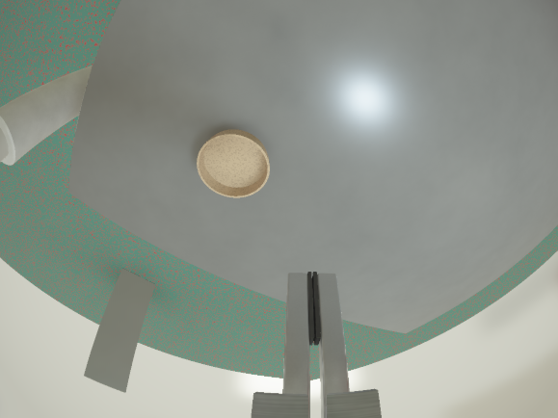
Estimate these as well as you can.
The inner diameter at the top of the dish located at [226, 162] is 6.6 cm.
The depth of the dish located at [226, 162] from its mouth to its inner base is 1.3 cm.
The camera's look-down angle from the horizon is 49 deg.
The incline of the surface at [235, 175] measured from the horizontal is 0 deg.
